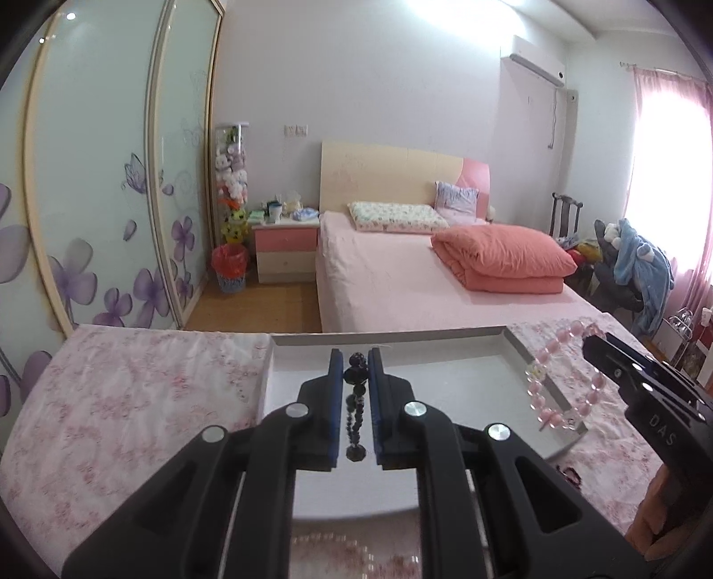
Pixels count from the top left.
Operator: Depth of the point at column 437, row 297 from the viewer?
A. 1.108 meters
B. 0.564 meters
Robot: A
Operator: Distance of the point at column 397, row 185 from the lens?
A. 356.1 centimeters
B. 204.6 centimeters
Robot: B
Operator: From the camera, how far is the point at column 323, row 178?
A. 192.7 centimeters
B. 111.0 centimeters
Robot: A
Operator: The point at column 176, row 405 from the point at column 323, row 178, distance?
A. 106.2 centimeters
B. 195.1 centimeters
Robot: B
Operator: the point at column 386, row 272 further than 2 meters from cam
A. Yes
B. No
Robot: B
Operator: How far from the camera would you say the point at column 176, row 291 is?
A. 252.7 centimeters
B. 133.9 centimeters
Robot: B
